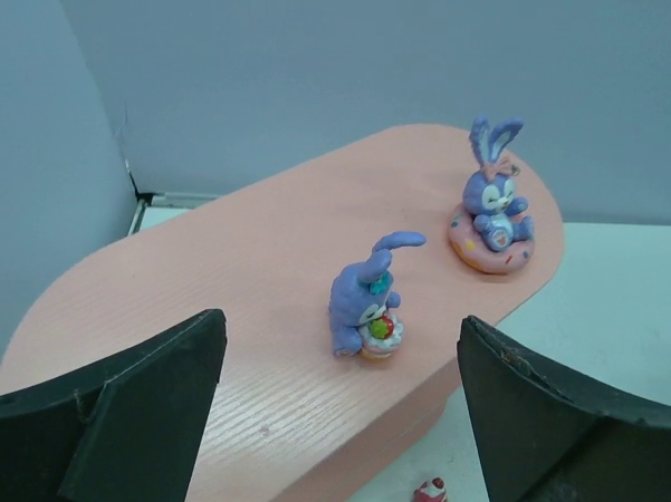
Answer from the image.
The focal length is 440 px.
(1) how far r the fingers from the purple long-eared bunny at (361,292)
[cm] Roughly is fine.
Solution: 7 centimetres
